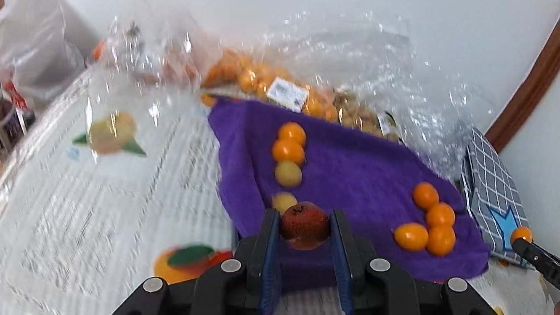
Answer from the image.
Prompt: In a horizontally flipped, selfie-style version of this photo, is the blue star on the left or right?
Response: left

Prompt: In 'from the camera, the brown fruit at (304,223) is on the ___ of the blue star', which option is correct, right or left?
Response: left

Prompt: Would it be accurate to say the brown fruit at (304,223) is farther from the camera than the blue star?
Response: no

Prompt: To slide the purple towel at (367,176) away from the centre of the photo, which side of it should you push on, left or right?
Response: left

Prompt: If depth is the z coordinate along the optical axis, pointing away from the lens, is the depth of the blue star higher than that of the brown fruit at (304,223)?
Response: yes

